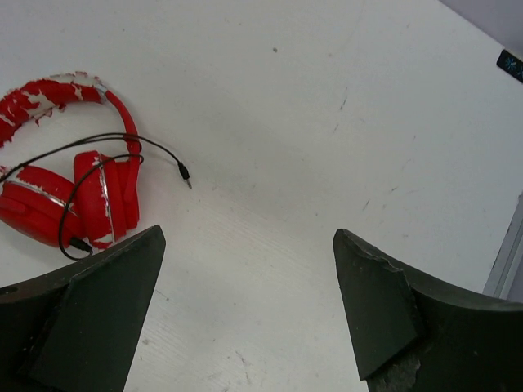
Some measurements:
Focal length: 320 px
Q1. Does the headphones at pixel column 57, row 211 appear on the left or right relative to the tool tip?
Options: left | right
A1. left

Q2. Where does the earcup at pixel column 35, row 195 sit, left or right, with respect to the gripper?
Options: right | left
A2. left

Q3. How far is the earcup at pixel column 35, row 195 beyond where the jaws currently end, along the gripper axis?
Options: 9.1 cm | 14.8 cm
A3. 9.1 cm

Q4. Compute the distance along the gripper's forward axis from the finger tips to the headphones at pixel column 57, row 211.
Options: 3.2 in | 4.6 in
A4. 3.2 in

